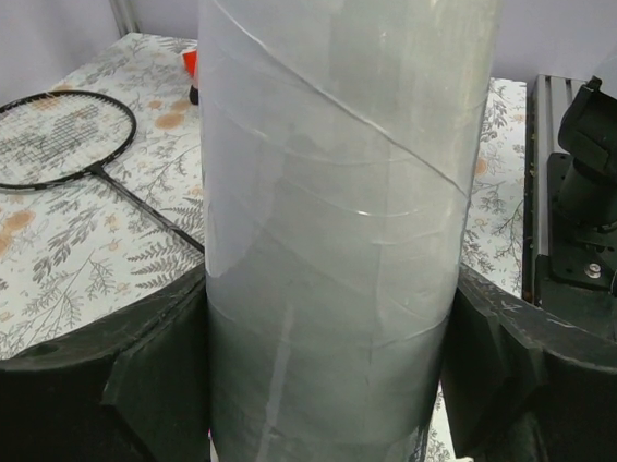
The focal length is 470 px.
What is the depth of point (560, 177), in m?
0.530
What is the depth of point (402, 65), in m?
0.075
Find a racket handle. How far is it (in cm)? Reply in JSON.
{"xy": [95, 169], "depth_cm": 54.7}
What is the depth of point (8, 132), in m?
0.620
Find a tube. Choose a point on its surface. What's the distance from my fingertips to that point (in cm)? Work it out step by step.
Where the fingertips would meet: at (336, 265), depth ≈ 14.9 cm
Tube: at (349, 22), depth ≈ 7.1 cm
Ahead = object depth - fingertip depth = 7.1 - 14.9 = -7.8 cm
Right of the fingertips ≈ 0.3 cm
Down from the fingertips ≈ -4.7 cm
Total distance = √(ahead² + right² + down²) = √((-7.8)² + 0.3² + (-4.7)²) = 9.1 cm
